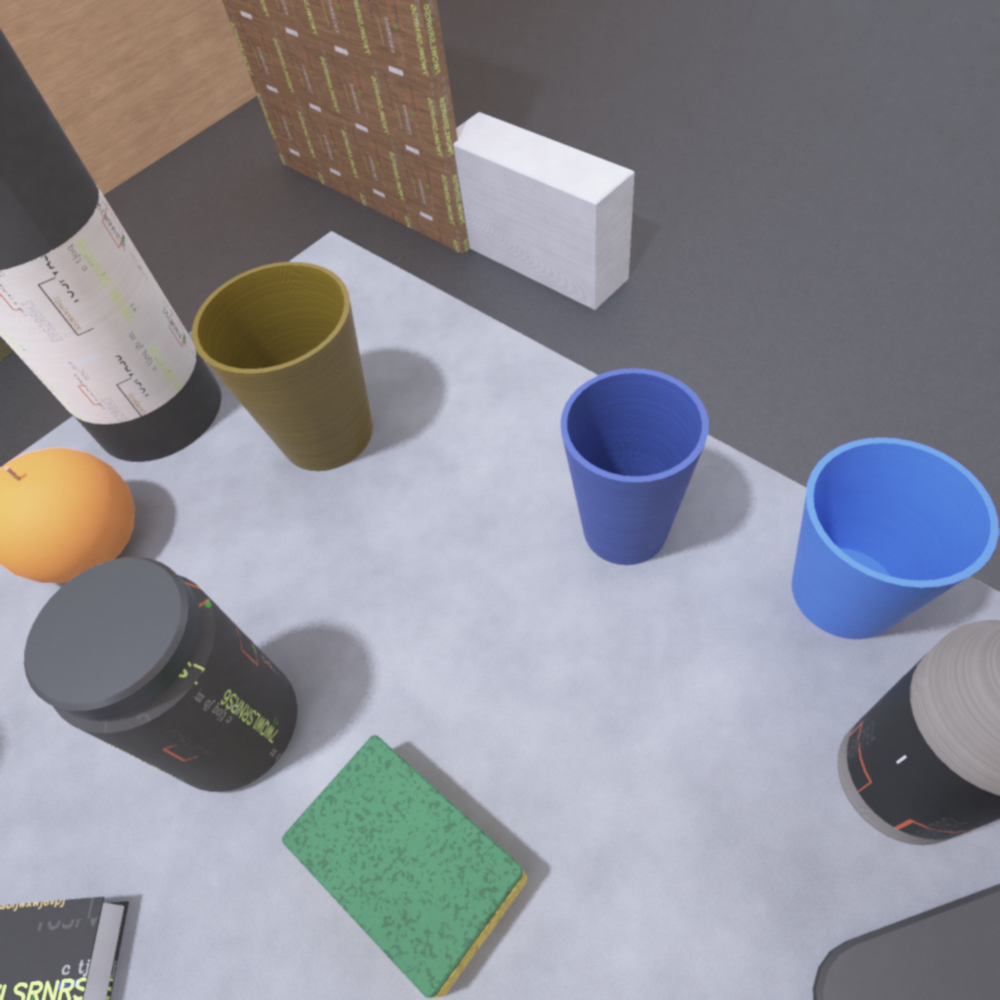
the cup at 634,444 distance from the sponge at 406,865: 233mm
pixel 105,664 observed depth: 267mm
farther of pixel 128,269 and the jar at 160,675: pixel 128,269
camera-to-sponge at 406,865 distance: 308mm
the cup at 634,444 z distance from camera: 396mm
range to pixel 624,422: 384mm
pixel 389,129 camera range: 1882mm
